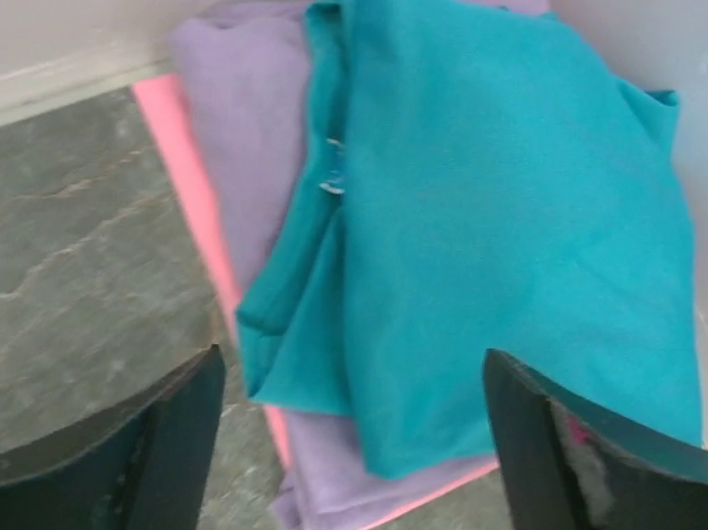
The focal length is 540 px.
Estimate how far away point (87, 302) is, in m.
0.260
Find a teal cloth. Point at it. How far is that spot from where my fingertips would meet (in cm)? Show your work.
Where the fingertips would meet: at (352, 363), depth ≈ 14.9 cm
Teal cloth: at (497, 209), depth ≈ 24.1 cm
Forward = object depth − fingertip depth = 24.1 − 14.9 = 9.2 cm
Right of the fingertips ≈ 6.4 cm
Down from the fingertips ≈ -5.6 cm
Straight-line distance = √(forward² + right² + down²) = √(9.2² + 6.4² + (-5.6)²) = 12.5 cm
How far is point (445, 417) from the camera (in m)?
0.222
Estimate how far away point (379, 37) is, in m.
0.229
